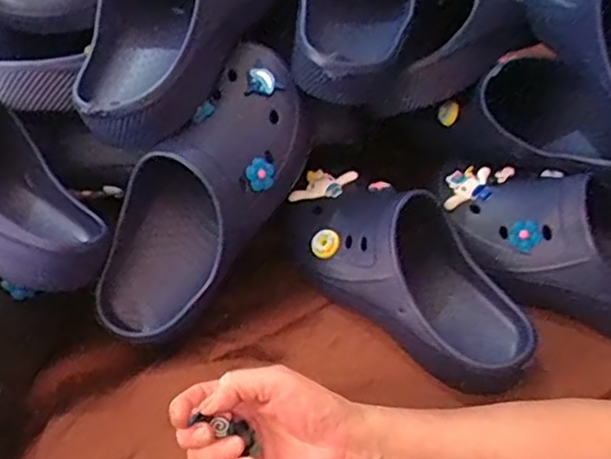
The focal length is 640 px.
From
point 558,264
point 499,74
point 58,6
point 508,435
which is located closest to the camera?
point 508,435

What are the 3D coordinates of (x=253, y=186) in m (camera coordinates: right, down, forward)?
(-0.041, -0.033, 0.500)

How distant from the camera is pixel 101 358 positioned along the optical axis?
51.6cm

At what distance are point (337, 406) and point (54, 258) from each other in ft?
0.73

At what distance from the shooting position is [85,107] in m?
0.46

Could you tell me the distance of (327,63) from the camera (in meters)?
0.48

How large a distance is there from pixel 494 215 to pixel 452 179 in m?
0.05

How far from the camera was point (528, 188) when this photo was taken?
0.57m

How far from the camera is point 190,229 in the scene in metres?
0.53

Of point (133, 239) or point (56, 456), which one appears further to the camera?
point (133, 239)

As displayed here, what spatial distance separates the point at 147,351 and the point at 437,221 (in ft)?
0.84

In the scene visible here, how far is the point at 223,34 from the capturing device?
0.51 m

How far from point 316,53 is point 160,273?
0.21 meters

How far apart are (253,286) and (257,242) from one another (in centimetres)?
4.2

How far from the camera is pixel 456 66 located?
2.066 ft

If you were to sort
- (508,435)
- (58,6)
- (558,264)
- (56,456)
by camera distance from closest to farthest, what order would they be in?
1. (508,435)
2. (56,456)
3. (558,264)
4. (58,6)

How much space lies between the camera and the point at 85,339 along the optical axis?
520 millimetres

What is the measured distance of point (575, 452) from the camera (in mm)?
398

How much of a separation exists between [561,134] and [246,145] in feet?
0.97

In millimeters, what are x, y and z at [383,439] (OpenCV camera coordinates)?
(50, 134, 408)

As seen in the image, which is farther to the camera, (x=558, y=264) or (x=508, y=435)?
(x=558, y=264)

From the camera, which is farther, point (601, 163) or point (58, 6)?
point (58, 6)

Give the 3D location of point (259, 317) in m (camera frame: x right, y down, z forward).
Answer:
(-0.040, 0.075, 0.549)
